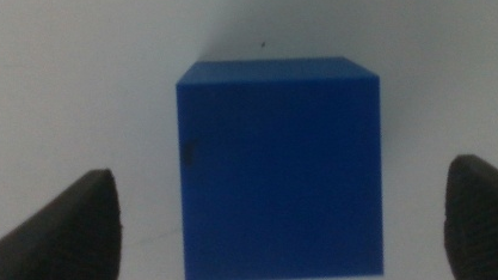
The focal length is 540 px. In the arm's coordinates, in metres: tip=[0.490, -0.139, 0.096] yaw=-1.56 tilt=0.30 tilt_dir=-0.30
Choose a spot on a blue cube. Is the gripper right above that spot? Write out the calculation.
Blue cube: at (280, 115)
Spot straight below the gripper: (281, 184)
Error right in the image: about 0.000 m
Error up in the image: about 0.018 m
Image right, in the arm's axes = (cos(yaw), sin(yaw)) = (cos(-1.56), sin(-1.56)) = (0.011, -1.000)
Image up, in the arm's axes = (-sin(yaw), cos(yaw)) = (1.000, 0.011)
Move = error right * image right + error up * image up = 0.000 * (0.011, -1.000) + 0.018 * (1.000, 0.011) = (0.018, 0.000) m
Goal = tip + move = (0.490, -0.139) + (0.018, 0.000) = (0.508, -0.139) m
Length of the move = sqrt(0.018^2 + 0.000^2) = 0.018 m
Lined up (within 0.02 m)? 0.018 < 0.02, so yes
